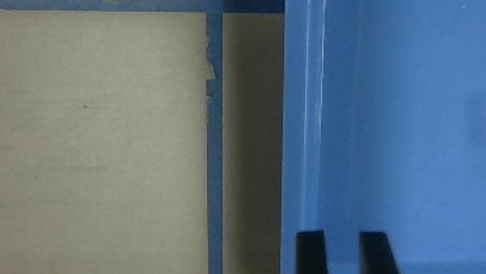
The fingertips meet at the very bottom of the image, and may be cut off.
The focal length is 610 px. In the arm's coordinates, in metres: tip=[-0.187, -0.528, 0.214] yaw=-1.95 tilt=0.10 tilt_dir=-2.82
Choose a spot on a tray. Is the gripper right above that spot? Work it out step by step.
Tray: at (440, 9)
Where the gripper would land: (296, 89)
Gap right in the picture ≈ 0.090 m
Gap up in the picture ≈ 0.041 m
Picture right, in the arm's axes = (cos(yaw), sin(yaw)) = (cos(-1.95), sin(-1.95)) = (-0.370, -0.929)
Picture up, in the arm's axes = (-sin(yaw), cos(yaw)) = (0.929, -0.370)
Move = gap right × picture right + gap up × picture up = 0.090 × (-0.370, -0.929) + 0.041 × (0.929, -0.370) = (0.005, -0.099) m
Goal = tip + move = (-0.187, -0.528) + (0.005, -0.099) = (-0.182, -0.627) m
Length of the move = √(0.005² + (-0.099)²) = 0.099 m
Lined up (within 0.02 m)? 0.099 ≥ 0.02, so no
